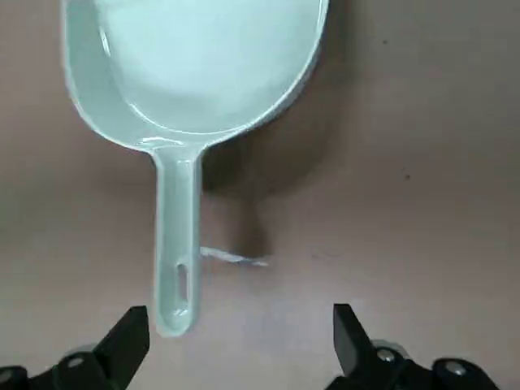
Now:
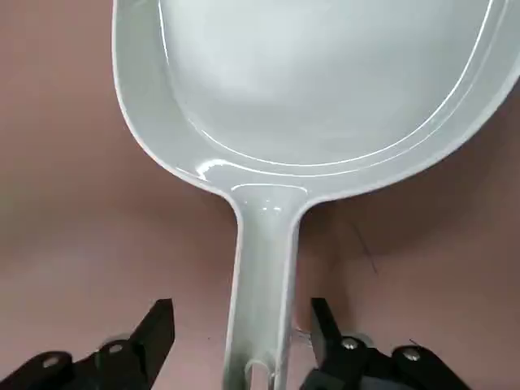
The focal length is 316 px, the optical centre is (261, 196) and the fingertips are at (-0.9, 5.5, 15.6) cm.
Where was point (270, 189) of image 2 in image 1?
[185, 148]
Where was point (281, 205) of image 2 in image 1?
[190, 154]
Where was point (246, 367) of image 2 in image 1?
[175, 271]
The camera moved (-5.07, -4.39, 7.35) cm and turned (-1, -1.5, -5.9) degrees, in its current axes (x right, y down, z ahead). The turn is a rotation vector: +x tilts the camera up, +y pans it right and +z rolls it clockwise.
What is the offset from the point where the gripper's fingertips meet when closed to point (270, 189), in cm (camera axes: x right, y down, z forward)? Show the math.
Same point in image 1: (185, 148)
Lens distortion: small
Corrected for the turn = (185, 148) rotated by (1, 1.5, 5.9) degrees = (199, 136)
Disparity in x = 199 − 270 = -71 px
Pixels from centre = 199 − 261 = -62 px
Depth = (focal length × move right − pixels from centre × move ahead) / disparity = (316 × (-5.07) − (-62) × 7.35) / (-71) = (-1602.12 − (-455.7)) / (-71) = -1146.42 / (-71) = 16.1 cm
Right of the camera = (x − centre x) × depth / focal length = (270 − 261) × 16.1 / 316 = 0.5 cm
Down from the camera = (y − centre y) × depth / focal length = (189 − 196) × 16.1 / 316 = -0.4 cm
From the fingertips = (right, down, depth) − fingertips = (0.5, -0.4, 16.1) − (-0.9, 5.5, 15.6) = (1.4, -5.9, 0.5) cm
If I closed now, would that point be between the fingertips? no
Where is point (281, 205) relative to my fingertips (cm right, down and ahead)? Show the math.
Same point in image 1: (190, 154)
Lens distortion: small
Corrected for the turn = (190, 154) rotated by (1, 1.5, 5.9) degrees = (203, 142)
Disparity in x = 203 − 281 = -78 px
Pixels from centre = 203 − 261 = -58 px
Depth = (focal length × move right − pixels from centre × move ahead) / disparity = (316 × (-5.07) − (-58) × 7.35) / (-78) = (-1602.12 − (-426.3)) / (-78) = -1175.82 / (-78) = 15.1 cm
Right of the camera = (x − centre x) × depth / focal length = (281 − 261) × 15.1 / 316 = 1.0 cm
Down from the camera = (y − centre y) × depth / focal length = (205 − 196) × 15.1 / 316 = 0.4 cm
From the fingertips = (right, down, depth) − fingertips = (1.0, 0.4, 15.1) − (-0.9, 5.5, 15.6) = (1.9, -5.1, -0.5) cm
If I closed now, would that point be between the fingertips? no
